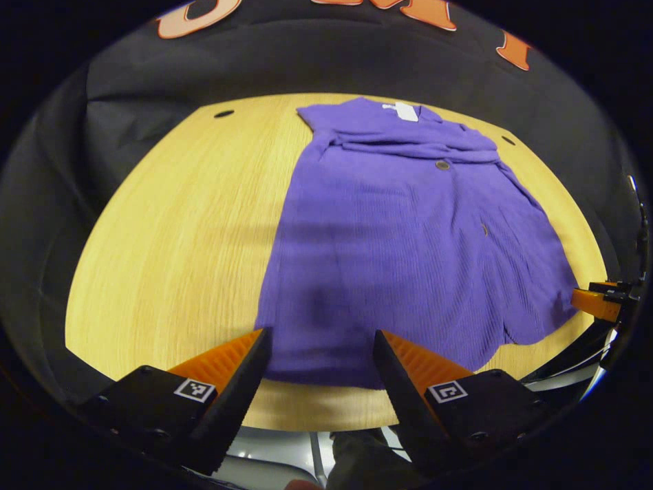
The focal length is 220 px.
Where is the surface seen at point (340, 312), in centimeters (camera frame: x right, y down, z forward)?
(1.1, 6.0, 16.3)

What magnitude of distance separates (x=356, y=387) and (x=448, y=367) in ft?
0.280

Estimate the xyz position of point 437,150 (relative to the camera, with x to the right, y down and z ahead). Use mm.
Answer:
(169, -164, 275)

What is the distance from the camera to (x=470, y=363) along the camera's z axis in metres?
0.126

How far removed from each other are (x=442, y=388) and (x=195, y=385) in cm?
9.1

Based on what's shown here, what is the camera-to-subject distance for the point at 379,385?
0.422ft

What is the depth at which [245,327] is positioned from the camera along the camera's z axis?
0.160 metres

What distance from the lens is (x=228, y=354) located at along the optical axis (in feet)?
0.299

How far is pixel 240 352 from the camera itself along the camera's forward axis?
0.096 meters

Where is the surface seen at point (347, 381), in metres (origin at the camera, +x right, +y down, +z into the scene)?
(0.016, 0.113, 0.132)

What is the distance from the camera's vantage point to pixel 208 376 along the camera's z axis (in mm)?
66

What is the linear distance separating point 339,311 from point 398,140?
10.96 inches

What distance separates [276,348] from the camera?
0.143 meters

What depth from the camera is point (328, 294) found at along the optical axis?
172 millimetres

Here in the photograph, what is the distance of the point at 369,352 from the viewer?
0.143m
